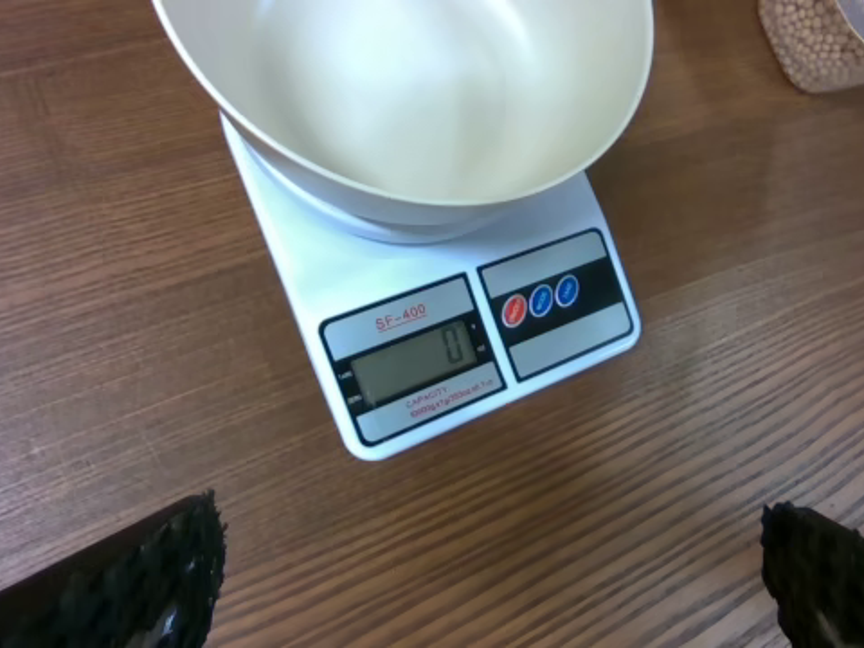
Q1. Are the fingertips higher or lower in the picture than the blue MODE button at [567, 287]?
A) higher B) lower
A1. B

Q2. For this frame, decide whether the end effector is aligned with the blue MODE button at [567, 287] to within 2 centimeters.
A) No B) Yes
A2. A

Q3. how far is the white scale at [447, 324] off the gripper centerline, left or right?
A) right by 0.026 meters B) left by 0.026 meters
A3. B

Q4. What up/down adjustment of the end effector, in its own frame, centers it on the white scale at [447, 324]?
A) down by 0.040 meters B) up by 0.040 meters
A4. A

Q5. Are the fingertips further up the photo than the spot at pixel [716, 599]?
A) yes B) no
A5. A

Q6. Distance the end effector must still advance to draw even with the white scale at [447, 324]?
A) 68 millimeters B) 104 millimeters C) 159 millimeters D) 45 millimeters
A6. C

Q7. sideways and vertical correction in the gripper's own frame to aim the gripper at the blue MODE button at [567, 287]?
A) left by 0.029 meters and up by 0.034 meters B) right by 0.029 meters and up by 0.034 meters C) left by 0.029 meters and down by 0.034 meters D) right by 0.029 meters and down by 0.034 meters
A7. D

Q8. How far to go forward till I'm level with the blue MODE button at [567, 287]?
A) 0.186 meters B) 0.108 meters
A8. A

